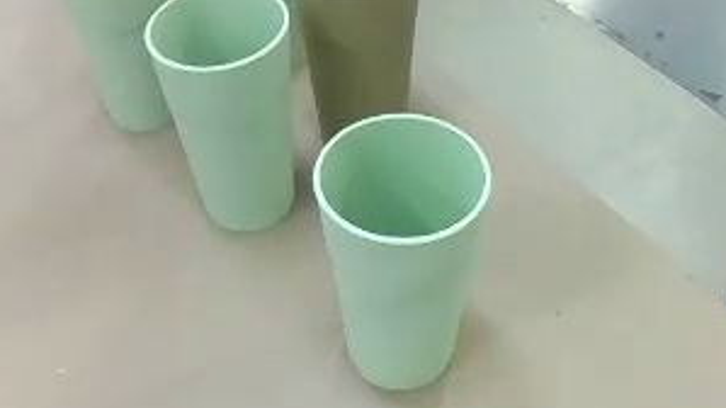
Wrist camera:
Is the width of the green cup near (401, 180) above 20 centimetres? Write 1 for yes and 0 for no.
0

Order the green cup near (401, 180) and the tan-brown cup near (358, 76) by distance to the camera: which is closest?
The green cup.

